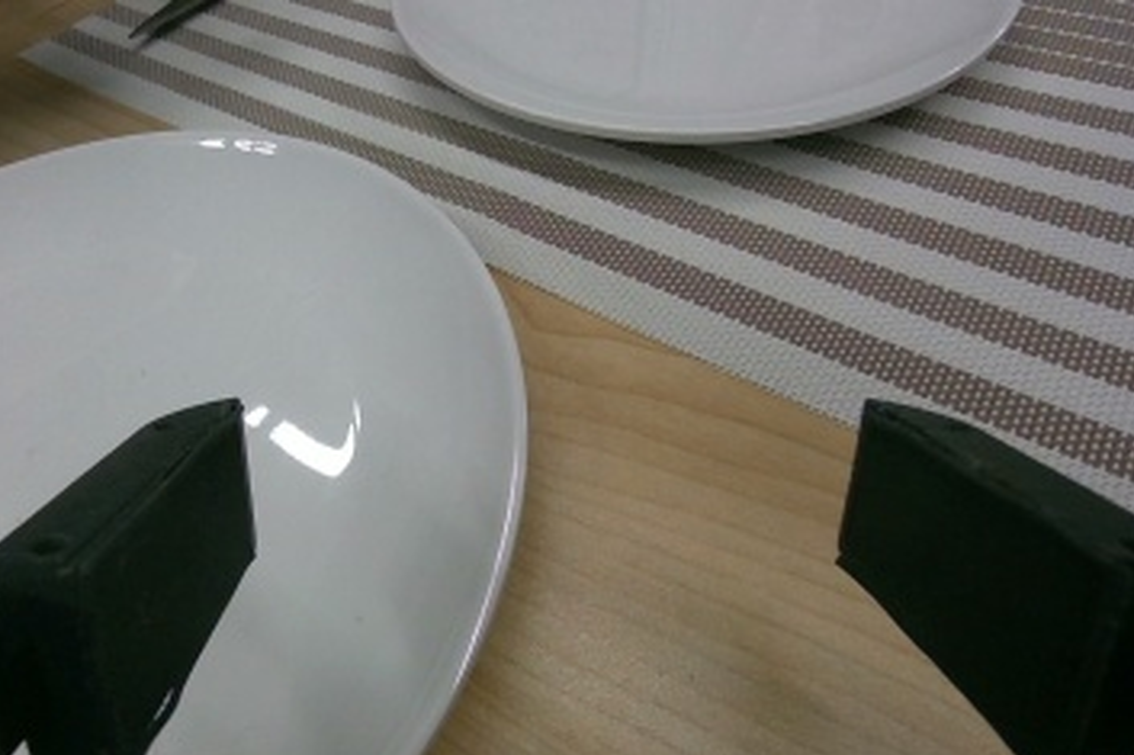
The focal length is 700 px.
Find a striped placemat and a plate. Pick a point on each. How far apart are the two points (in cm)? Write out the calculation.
Striped placemat: pixel (910, 258), depth ≈ 17.2 cm
Plate: pixel (656, 72), depth ≈ 22.1 cm
Offset across the image ≈ 8.5 cm
Depth offset = 22.1 - 17.2 = 4.9 cm
Total distance = √(offset across the image² + depth offset²) = √(8.5² + 4.9²) = 9.8 cm
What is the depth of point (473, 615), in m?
0.112
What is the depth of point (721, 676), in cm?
12.2
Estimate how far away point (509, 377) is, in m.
0.135
